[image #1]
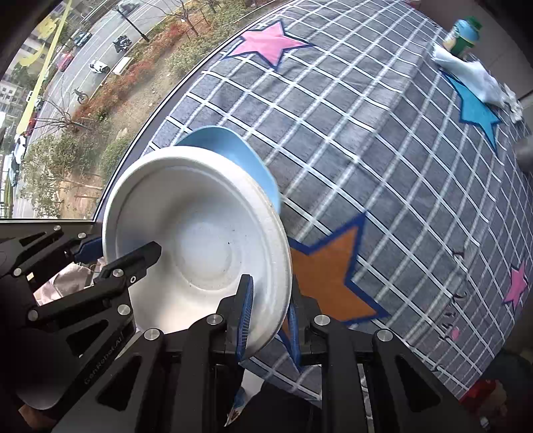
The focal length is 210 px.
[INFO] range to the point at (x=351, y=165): 0.18 m
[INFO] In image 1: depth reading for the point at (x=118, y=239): 0.12 m
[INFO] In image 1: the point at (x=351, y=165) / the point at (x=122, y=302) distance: 0.21 m
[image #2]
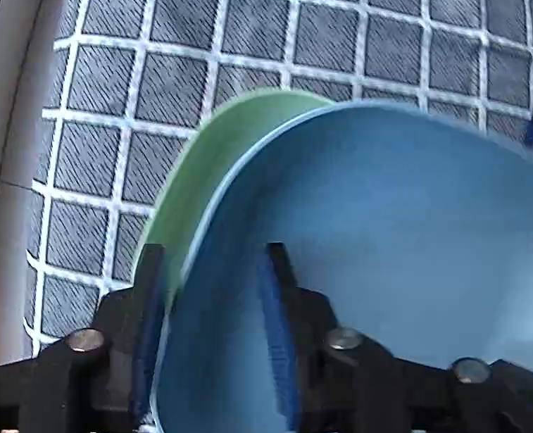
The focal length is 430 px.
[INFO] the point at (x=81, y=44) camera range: 0.19 m
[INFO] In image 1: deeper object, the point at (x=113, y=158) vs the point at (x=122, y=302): the point at (x=113, y=158)
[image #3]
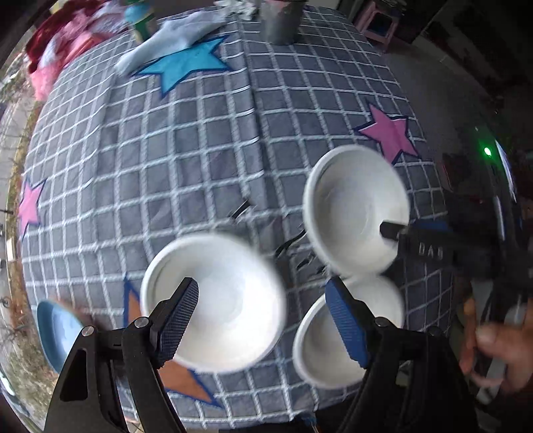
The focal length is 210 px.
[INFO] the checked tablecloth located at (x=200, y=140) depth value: 0.20 m
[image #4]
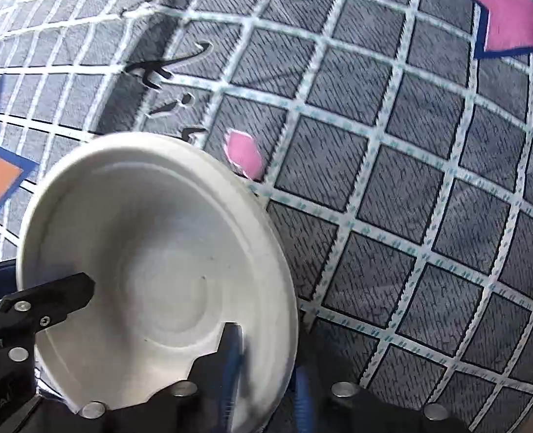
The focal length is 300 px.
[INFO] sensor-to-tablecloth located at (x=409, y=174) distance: 0.14 m
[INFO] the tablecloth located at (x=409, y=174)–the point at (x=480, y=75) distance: 0.09 m
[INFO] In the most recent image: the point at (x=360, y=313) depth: 0.15 m
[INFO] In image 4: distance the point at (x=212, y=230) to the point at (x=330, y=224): 0.06 m
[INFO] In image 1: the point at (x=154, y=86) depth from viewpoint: 0.84 m
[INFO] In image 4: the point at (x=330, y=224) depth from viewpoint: 0.15 m
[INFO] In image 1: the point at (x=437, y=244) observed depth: 0.17 m
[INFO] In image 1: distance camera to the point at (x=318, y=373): 0.19 m
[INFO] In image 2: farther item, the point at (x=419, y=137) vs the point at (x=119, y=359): the point at (x=419, y=137)
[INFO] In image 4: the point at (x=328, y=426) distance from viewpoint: 0.06 m
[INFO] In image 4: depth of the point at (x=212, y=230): 0.12 m
